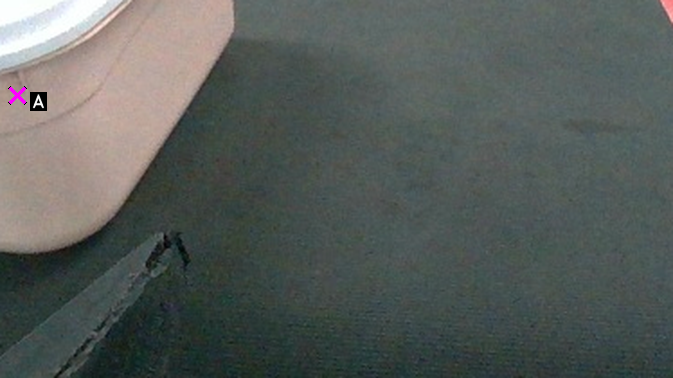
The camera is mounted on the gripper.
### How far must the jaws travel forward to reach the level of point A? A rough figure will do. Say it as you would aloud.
twenty centimetres

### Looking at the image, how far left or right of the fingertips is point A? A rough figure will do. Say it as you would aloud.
nineteen centimetres left

